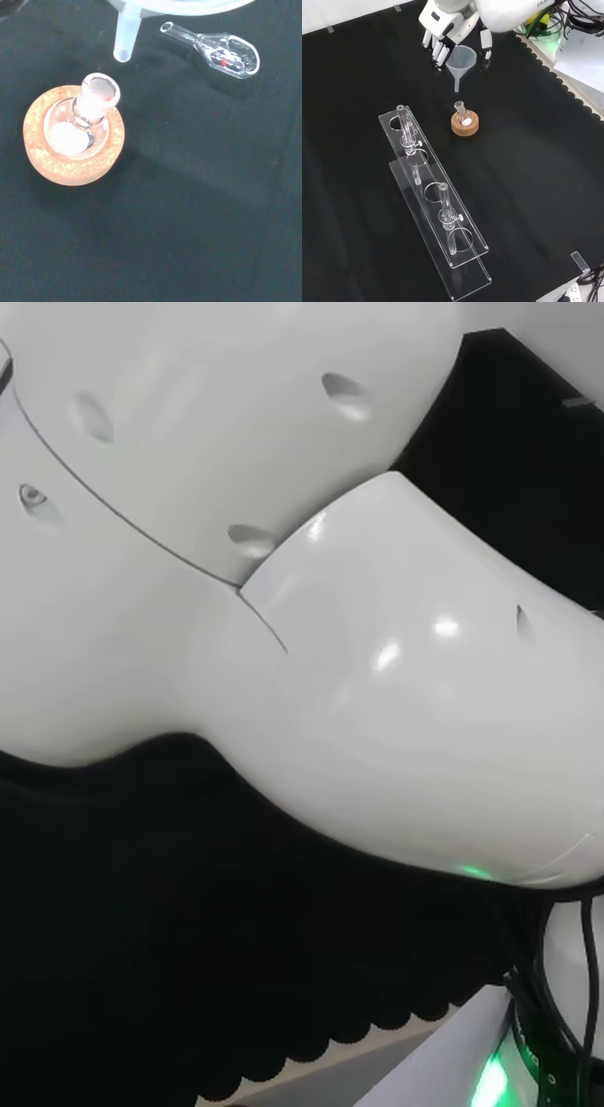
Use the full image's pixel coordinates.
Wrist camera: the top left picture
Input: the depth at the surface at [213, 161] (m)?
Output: About 0.366 m
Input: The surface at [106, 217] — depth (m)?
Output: About 0.325 m
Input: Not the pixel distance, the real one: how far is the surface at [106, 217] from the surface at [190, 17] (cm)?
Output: About 22.9 cm
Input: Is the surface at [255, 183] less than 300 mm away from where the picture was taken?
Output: No
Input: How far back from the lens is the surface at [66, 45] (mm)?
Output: About 361 mm
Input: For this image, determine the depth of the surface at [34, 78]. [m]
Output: About 0.343 m
